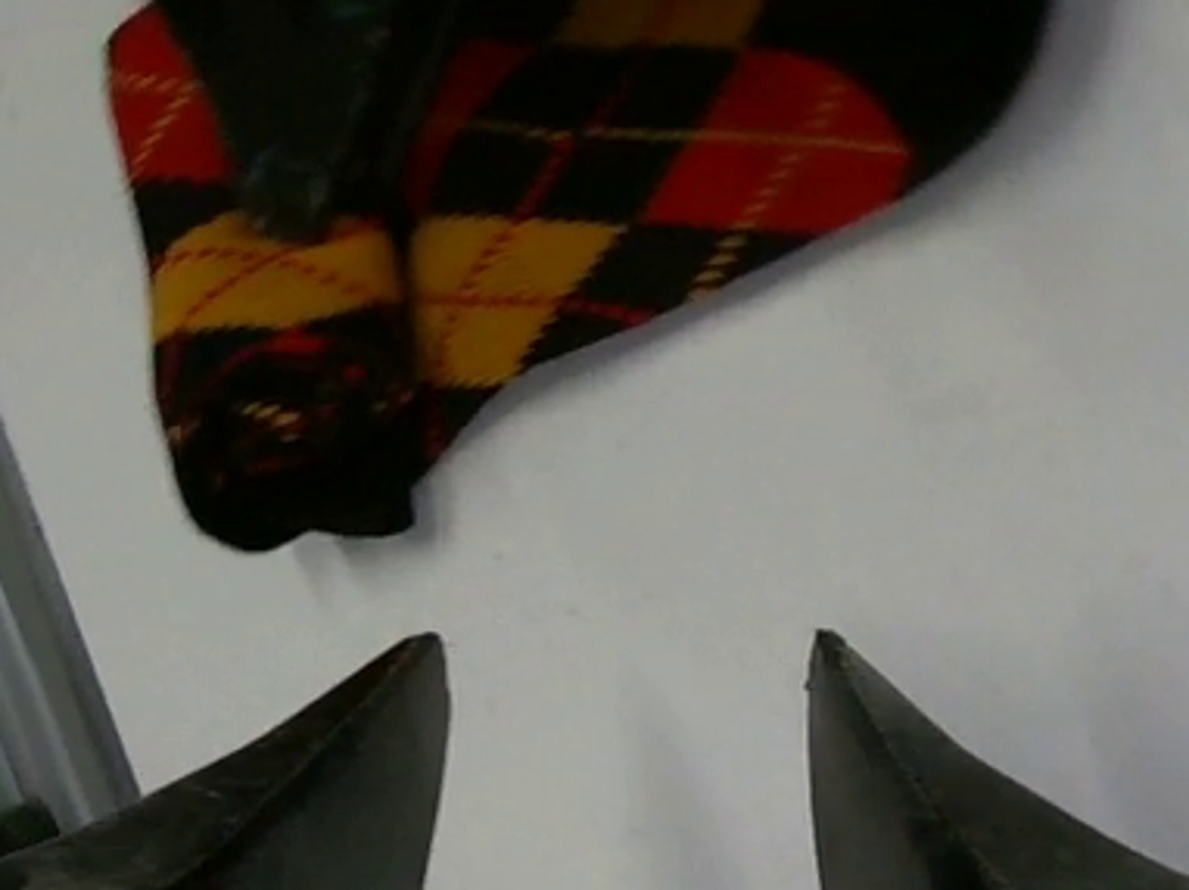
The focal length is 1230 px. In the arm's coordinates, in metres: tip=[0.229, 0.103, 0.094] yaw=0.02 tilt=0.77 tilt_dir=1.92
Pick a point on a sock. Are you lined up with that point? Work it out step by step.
Sock: at (652, 122)
Going straight down, the gripper lands at: (782, 550)
Offset right in the picture ≈ -0.022 m
Offset up in the picture ≈ 0.077 m
Picture right, in the arm's axes = (cos(yaw), sin(yaw)) = (cos(0.02), sin(0.02)) = (1.000, 0.020)
Picture up, in the arm's axes = (-sin(yaw), cos(yaw)) = (-0.020, 1.000)
Move = offset right · picture right + offset up · picture up = -0.022 · (1.000, 0.020) + 0.077 · (-0.020, 1.000) = (-0.024, 0.077) m
Target = tip + move = (0.229, 0.103) + (-0.024, 0.077) = (0.205, 0.180) m
Distance to move = √((-0.024)² + 0.077²) = 0.081 m
Lined up (within 0.02 m)? 0.081 ≥ 0.02, so no
